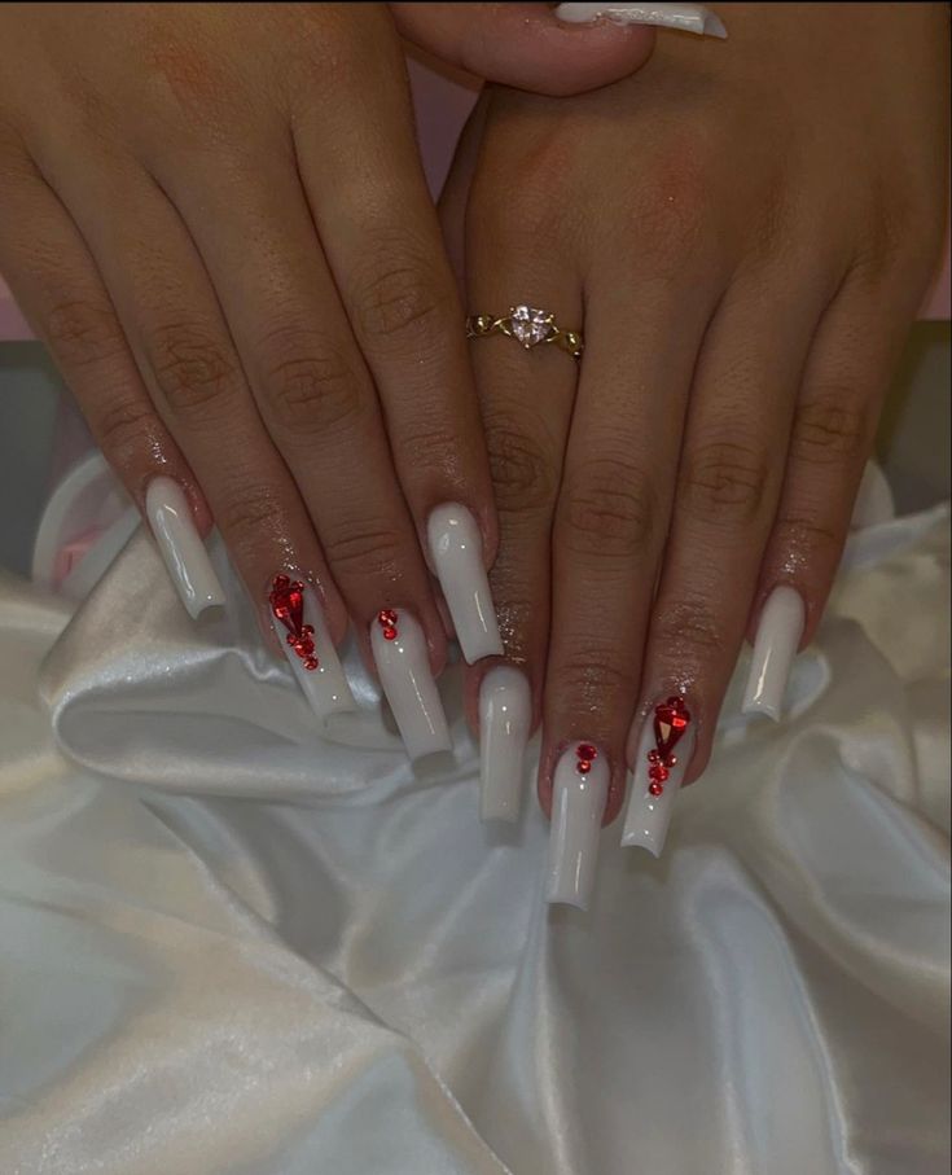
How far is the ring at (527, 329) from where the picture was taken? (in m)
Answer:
0.32 m.
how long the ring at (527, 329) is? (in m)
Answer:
I'd guess 0.02 m.
